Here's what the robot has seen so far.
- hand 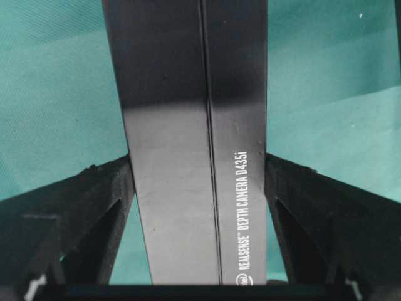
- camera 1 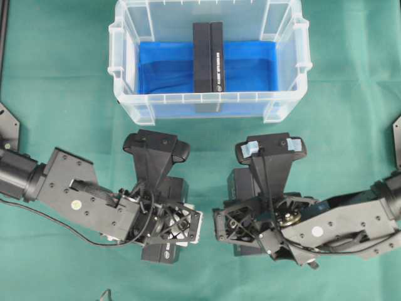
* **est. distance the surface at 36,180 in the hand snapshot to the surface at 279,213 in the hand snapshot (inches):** 7
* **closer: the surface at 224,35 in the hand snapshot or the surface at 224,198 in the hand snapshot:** surface at 224,35 in the hand snapshot
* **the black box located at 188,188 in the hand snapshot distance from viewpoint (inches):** 6
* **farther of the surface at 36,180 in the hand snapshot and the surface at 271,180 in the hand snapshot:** surface at 36,180 in the hand snapshot
